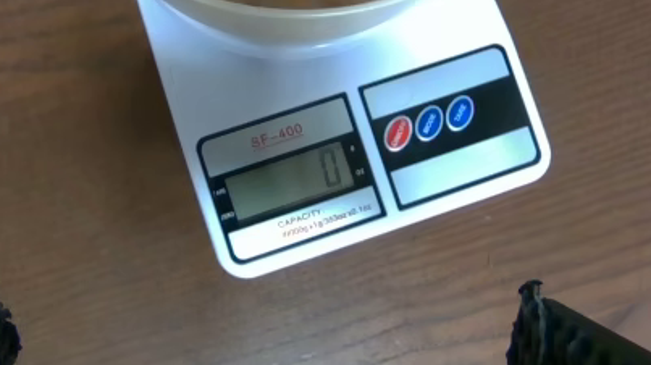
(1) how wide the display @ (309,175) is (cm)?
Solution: 1.9 cm
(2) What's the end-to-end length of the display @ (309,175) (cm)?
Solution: 5.1 cm
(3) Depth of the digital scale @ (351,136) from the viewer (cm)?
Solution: 22.4 cm
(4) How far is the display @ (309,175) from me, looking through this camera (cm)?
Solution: 22.2 cm
